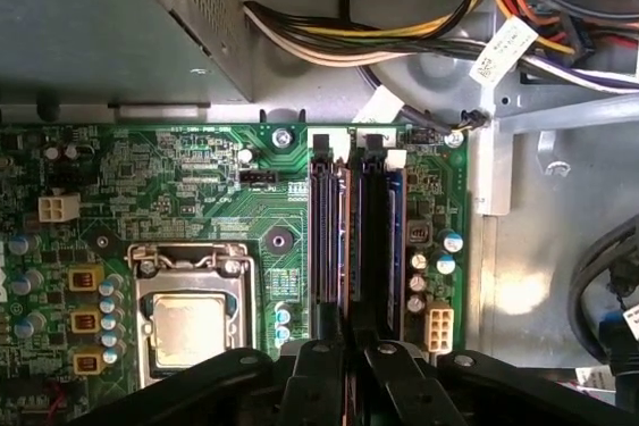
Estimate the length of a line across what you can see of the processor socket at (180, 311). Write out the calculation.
Physical size ≈ 5.0 cm
Opposite edges: (136, 316), (254, 304)
Size in the image = √((254 - 136)² + (316 - 304)²) = 119 px
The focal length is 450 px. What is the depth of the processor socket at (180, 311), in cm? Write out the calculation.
Distance from the camera = focal length × physical size / size in the image = 450 × 5.0 / 119 = 18.9 cm
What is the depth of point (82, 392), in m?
0.196
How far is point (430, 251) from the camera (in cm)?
18.7
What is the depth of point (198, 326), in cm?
19.0
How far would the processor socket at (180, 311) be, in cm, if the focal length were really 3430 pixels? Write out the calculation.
Distance from the camera = focal length × physical size / size in the image = 3430 × 5.0 / 119 = 144.1 cm
